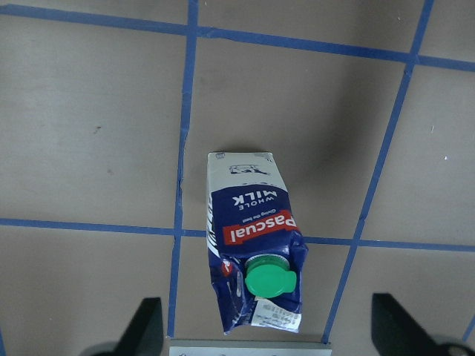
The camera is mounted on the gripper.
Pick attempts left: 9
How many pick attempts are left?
There are 9 pick attempts left.

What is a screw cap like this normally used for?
It is used to close a container so the contents don't spill, and to reopen it for pouring.

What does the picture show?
A blue, white and red Pascual carton with a green cap lies on a tiled surface, with dark gripper fingers at the bottom edge.

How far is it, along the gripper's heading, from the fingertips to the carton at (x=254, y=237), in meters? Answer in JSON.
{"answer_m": 0.089}

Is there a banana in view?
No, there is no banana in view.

